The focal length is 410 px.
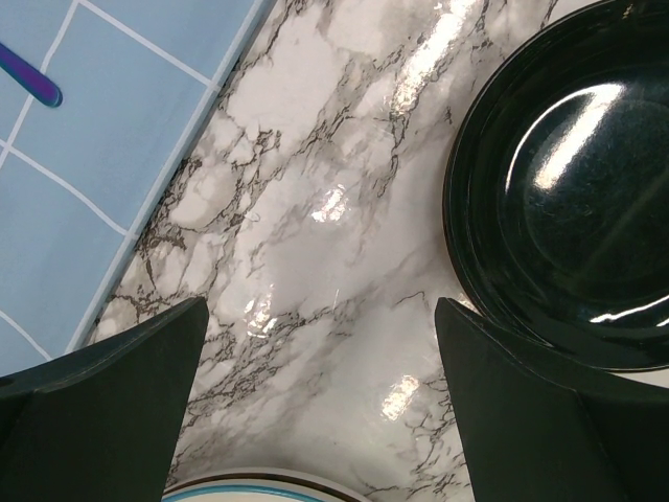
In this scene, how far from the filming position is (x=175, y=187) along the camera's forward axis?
204 mm

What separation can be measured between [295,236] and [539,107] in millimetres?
123

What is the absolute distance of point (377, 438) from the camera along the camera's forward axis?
0.701ft

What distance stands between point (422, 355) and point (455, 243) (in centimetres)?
6.4

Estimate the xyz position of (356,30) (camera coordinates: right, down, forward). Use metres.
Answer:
(0.009, -0.103, 0.186)

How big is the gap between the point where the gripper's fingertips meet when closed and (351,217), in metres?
0.063

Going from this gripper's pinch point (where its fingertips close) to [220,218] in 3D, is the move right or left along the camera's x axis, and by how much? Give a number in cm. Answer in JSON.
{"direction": "left", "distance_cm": 5.2}

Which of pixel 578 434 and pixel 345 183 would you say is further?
pixel 345 183

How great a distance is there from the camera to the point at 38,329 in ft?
0.717

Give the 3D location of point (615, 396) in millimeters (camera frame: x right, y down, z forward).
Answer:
(42, 21, 61)

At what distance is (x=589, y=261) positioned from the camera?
18.2 cm

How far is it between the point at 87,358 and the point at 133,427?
0.021m

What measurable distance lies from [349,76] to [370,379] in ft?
0.485

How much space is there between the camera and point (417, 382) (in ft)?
0.680

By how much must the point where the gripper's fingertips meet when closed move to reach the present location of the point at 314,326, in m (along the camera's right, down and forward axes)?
(-0.005, 0.017, 0.059)

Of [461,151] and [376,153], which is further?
[376,153]

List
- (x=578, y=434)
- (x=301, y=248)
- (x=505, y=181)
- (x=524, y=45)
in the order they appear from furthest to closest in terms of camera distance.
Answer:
(x=301, y=248) → (x=505, y=181) → (x=524, y=45) → (x=578, y=434)

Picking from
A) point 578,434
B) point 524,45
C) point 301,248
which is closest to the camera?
point 578,434

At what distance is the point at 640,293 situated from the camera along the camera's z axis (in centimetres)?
18.1

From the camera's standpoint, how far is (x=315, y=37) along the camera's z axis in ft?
0.616

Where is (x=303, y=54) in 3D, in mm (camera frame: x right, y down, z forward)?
(-16, -93, 189)

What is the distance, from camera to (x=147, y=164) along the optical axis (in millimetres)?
198

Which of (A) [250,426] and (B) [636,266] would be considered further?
(A) [250,426]

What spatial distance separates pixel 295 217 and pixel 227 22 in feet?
0.308

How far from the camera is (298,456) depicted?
21.9 cm

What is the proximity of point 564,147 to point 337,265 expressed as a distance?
4.53 inches

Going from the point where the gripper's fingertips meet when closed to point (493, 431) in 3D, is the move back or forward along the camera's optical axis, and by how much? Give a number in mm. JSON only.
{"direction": "back", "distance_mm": 53}
